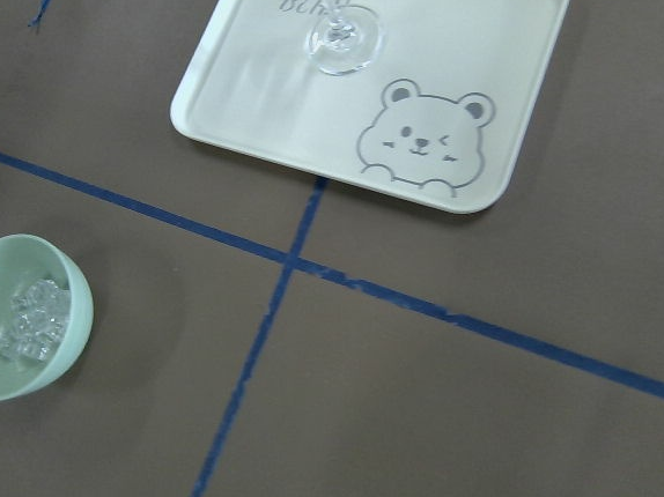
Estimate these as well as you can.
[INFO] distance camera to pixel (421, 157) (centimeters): 42.6
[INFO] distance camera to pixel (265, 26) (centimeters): 50.4
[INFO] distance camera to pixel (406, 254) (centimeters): 41.1
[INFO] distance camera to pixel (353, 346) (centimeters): 40.3
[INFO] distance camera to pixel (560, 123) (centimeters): 40.6
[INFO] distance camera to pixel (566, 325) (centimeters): 36.7
